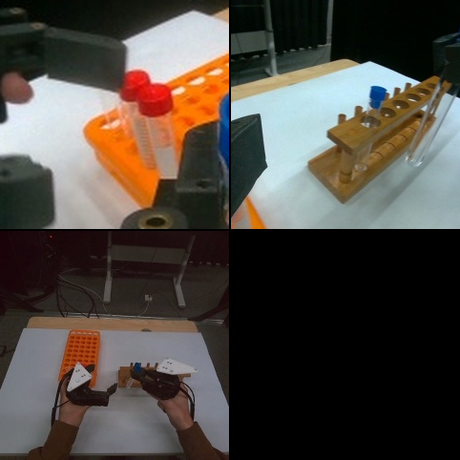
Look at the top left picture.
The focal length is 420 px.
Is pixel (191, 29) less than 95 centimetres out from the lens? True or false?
true

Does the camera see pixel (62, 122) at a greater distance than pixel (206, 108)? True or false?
true

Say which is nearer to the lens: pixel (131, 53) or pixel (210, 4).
pixel (131, 53)

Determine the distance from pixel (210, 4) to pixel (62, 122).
127.1 centimetres

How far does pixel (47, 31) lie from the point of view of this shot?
21.4 centimetres

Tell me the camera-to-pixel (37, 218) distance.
13.2 centimetres

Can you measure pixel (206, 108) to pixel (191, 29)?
26.7 centimetres

